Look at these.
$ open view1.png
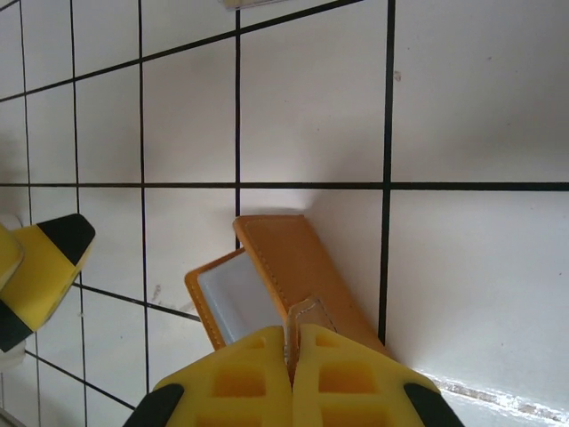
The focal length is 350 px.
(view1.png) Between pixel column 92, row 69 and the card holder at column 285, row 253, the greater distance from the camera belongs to pixel column 92, row 69.
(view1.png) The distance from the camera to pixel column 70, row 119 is 33.9 cm.
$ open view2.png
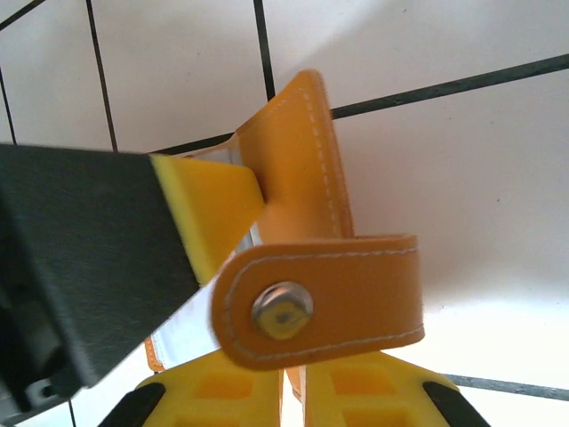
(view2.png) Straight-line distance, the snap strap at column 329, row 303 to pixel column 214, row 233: 4.5 cm.
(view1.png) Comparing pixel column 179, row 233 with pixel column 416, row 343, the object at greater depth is pixel column 179, row 233.
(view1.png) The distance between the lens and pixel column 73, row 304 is 35.7 cm.
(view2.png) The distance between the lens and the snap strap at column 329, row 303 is 5.4 cm.
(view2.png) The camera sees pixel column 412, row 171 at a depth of 12.0 cm.
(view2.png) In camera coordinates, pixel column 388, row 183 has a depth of 12.4 cm.
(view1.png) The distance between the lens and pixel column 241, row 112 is 23.0 cm.
